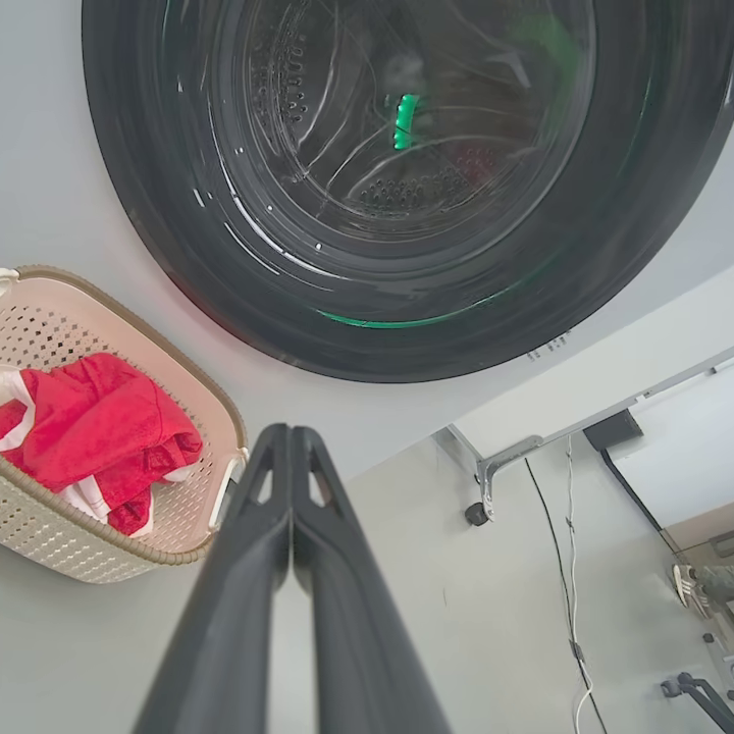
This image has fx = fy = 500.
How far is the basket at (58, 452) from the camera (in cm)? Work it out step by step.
True size ≈ 23.0 cm
Opposite edges: (0, 543), (143, 322)
Apparent size = sqrt((143 - 0)^2 + (543 - 322)^2) = 263 px
Distance from the camera = focal length * true size / apparent size = 500 * 23.0 / 263 = 43.7 cm
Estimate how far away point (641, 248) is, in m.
0.368
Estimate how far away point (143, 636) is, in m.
0.475
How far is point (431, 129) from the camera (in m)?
0.410
